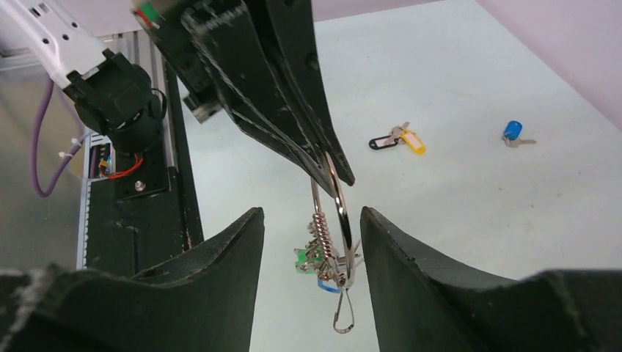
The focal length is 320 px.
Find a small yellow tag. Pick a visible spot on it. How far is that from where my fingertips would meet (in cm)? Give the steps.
Where the fingertips would meet: pixel (312, 213), depth ≈ 14.9 cm
Small yellow tag: pixel (408, 137), depth ≈ 50.7 cm
Forward = object depth - fingertip depth = 50.7 - 14.9 = 35.8 cm
Right of the fingertips ≈ 15.4 cm
Down from the fingertips ≈ -8.1 cm
Total distance = √(forward² + right² + down²) = √(35.8² + 15.4² + (-8.1)²) = 39.8 cm
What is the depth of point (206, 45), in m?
0.11
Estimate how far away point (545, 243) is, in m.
0.42
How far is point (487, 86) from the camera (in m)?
0.59
